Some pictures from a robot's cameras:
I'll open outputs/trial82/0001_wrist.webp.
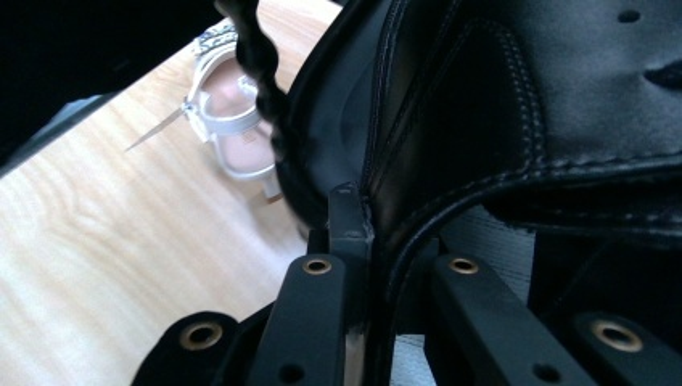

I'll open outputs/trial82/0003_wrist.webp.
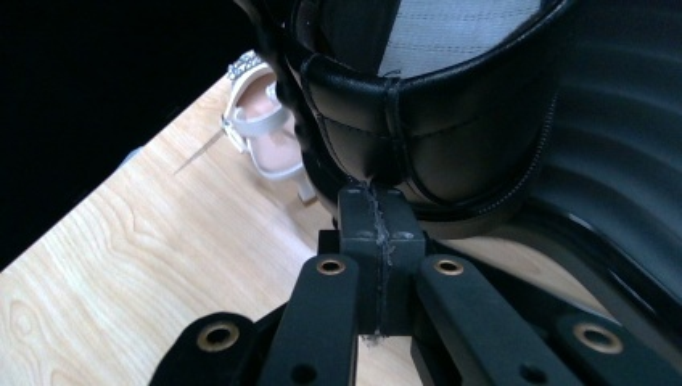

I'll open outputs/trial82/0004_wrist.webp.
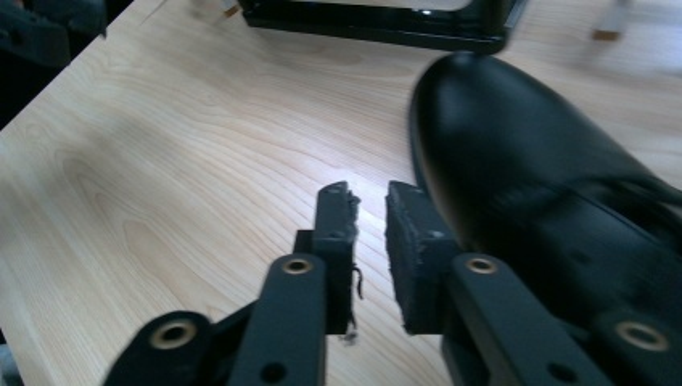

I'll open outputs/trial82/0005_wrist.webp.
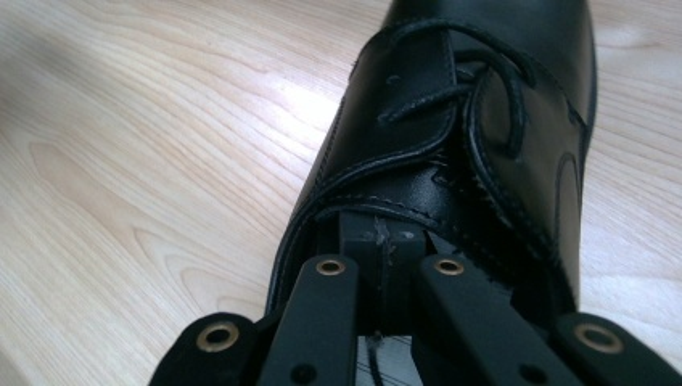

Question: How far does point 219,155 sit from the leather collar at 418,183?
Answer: 16.1 centimeters.

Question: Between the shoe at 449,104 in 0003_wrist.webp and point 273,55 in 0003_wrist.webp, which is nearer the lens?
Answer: The shoe at 449,104 in 0003_wrist.webp.

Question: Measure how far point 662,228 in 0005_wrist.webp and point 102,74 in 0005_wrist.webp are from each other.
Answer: 35.3 centimeters.

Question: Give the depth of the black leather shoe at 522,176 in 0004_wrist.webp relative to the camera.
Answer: 13.6 centimeters.

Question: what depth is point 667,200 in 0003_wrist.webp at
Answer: 13.6 centimeters.

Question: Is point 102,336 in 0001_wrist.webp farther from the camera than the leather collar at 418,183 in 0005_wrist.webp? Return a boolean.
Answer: True

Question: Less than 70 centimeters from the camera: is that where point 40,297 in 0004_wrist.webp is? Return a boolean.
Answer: True

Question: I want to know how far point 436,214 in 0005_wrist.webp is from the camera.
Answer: 8.5 centimeters.

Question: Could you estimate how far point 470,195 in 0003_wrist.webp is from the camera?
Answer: 13.4 centimeters.

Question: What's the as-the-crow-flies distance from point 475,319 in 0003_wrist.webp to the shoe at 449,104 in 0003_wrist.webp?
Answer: 5.5 centimeters.

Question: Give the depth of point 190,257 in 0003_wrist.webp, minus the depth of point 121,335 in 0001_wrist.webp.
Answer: 5.2 centimeters.

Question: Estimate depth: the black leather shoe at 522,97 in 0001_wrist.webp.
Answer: 7.2 centimeters.

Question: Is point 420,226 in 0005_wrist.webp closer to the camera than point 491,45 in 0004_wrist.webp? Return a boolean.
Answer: True

